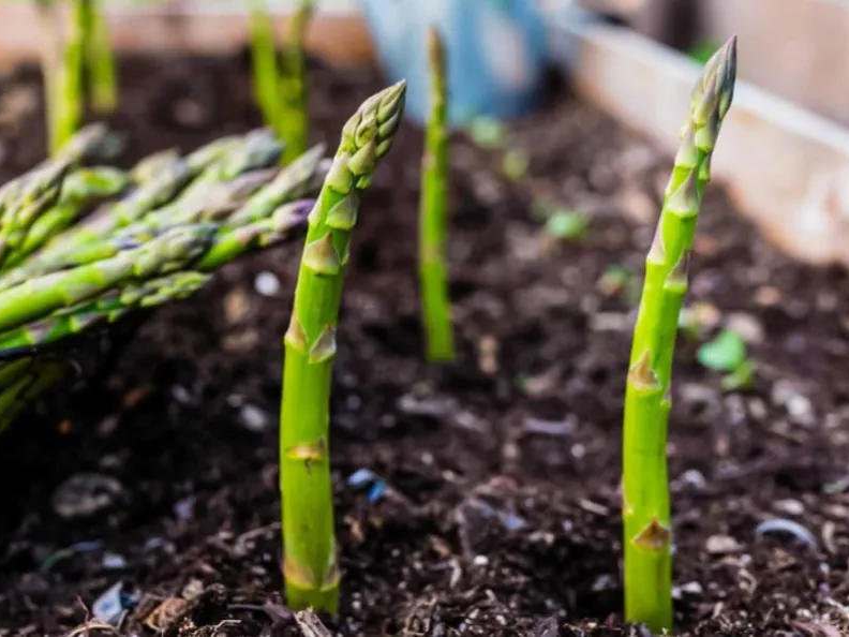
Query: Camera distance of the small pebble in soil @ (x=86, y=494)?
(A) 28.6 centimetres
(B) 6.8 centimetres
(C) 13.9 centimetres
(D) 58.6 centimetres
Result: D
Query: Which one's longer overall, the asparagus spear @ (x=661, y=355) or the small pebble in soil @ (x=86, y=494)?
(A) the small pebble in soil
(B) the asparagus spear
Result: B
Query: Work out how far the asparagus spear @ (x=661, y=355) is from the camera's viewpoint.
(A) 47.2 centimetres
(B) 31.2 centimetres
Result: A
